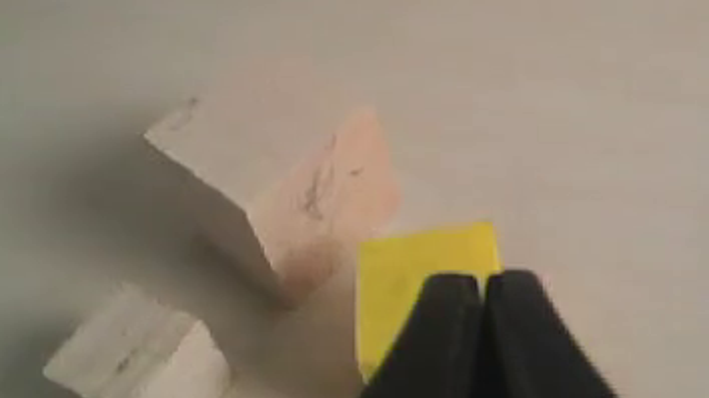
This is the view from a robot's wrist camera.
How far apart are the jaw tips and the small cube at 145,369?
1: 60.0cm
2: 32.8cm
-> 2
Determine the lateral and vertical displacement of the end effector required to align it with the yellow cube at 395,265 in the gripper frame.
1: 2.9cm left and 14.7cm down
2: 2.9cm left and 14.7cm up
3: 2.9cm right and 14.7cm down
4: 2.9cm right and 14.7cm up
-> 1
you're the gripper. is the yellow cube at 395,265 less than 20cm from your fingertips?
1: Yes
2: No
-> 2
